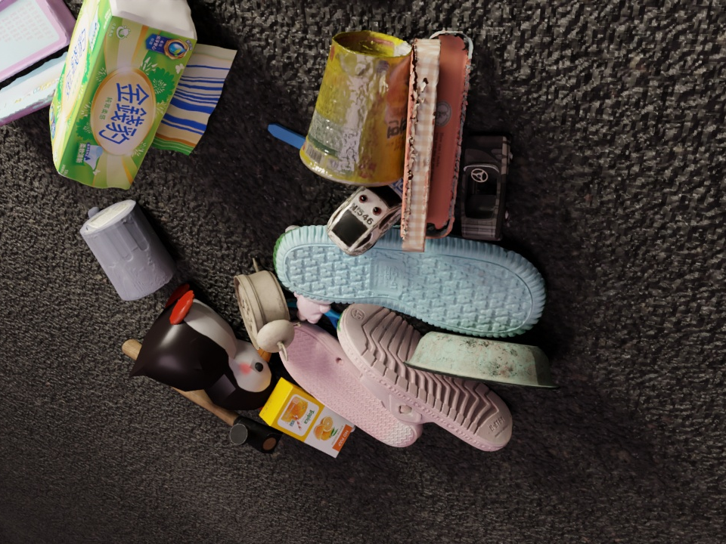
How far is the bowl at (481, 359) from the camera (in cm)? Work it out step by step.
Opposite edges: (406, 362), (556, 384)
Actual size across the line of sight ≈ 15.5 cm
Apparent size = sqrt((556 - 406)^2 + (384 - 362)^2) = 152 px
Focal length ≈ 690 px
Distance = focal length * actual size / apparent size = 690 * 15.5 / 152 = 70.4 cm
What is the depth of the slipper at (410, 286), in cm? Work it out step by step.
Opposite edges: (274, 253), (545, 300)
Actual size across the line of sight ≈ 27.9 cm
Apparent size = sqrt((545 - 274)^2 + (300 - 253)^2) = 275 px
Distance = focal length * actual size / apparent size = 690 * 27.9 / 275 = 70.0 cm
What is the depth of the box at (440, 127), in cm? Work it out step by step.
Opposite edges: (439, 31), (421, 252)
Actual size across the line of sight ≈ 18.5 cm
Apparent size = sqrt((439 - 421)^2 + (252 - 31)^2) = 222 px
Distance = focal length * actual size / apparent size = 690 * 18.5 / 222 = 57.5 cm
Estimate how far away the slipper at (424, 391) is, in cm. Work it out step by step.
Opposite edges: (341, 315), (503, 447)
Actual size across the line of sight ≈ 24.0 cm
Apparent size = sqrt((503 - 341)^2 + (447 - 315)^2) = 209 px
Distance = focal length * actual size / apparent size = 690 * 24.0 / 209 = 79.2 cm
